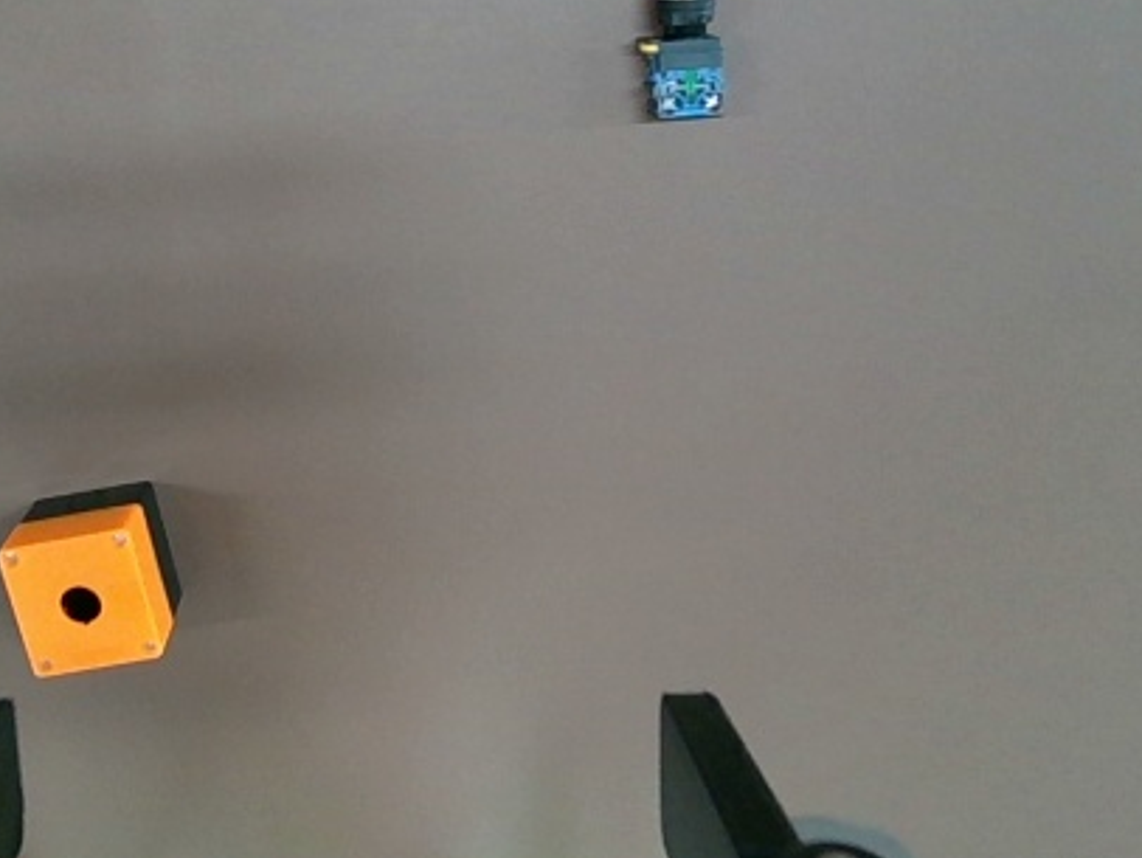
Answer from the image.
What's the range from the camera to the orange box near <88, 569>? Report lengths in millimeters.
About 571 millimeters
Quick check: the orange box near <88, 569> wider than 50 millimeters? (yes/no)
Yes
